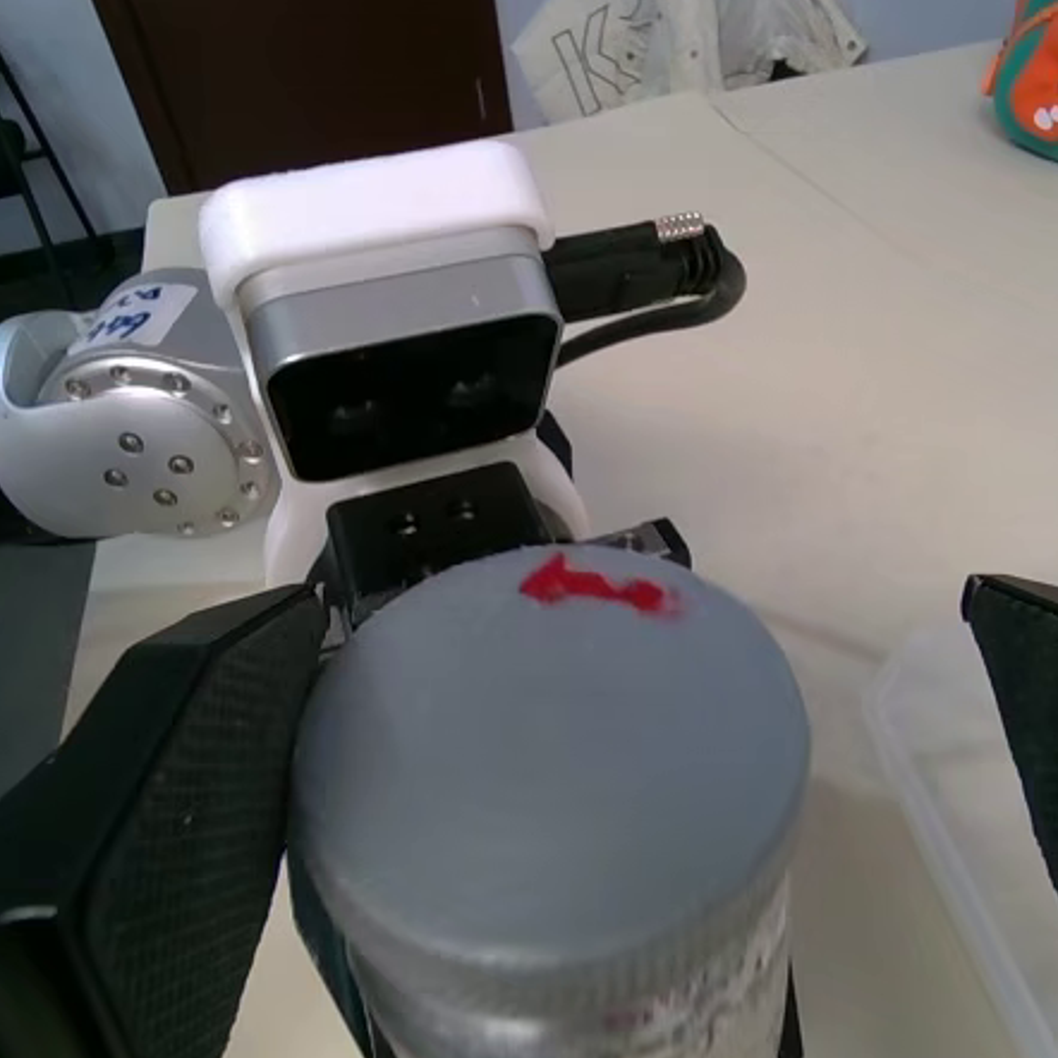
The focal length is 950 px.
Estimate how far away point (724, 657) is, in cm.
9.1
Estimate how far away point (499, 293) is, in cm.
12.2
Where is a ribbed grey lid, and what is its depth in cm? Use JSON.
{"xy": [549, 791], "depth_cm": 8.1}
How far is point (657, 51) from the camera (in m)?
1.275
